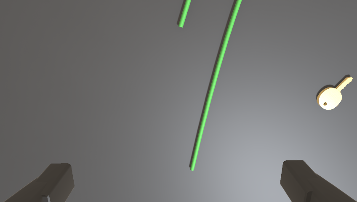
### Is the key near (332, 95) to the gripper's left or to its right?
Right.

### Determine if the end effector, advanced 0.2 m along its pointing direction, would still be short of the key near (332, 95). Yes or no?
No.

